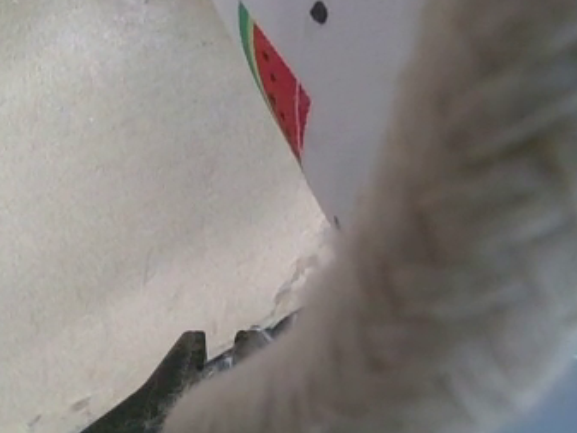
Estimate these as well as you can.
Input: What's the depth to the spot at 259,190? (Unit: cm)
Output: 26.8
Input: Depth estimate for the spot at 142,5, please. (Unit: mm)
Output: 203
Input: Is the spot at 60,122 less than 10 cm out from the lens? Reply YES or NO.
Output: NO
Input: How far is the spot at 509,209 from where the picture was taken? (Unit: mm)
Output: 54
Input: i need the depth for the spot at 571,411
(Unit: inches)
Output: 22.2
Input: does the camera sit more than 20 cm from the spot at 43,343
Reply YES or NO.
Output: YES
